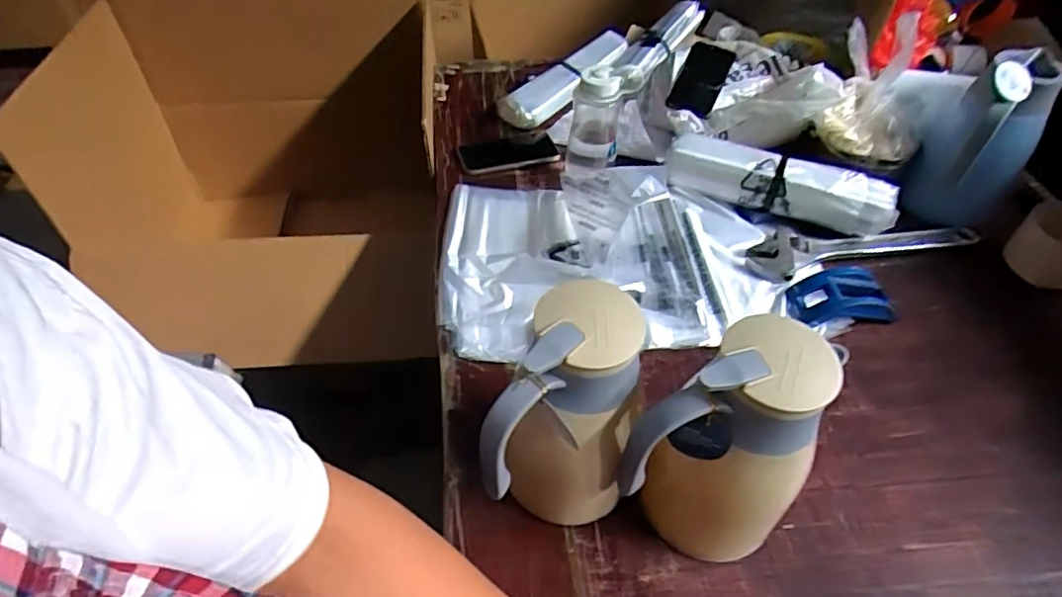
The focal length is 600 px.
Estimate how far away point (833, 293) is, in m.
0.777
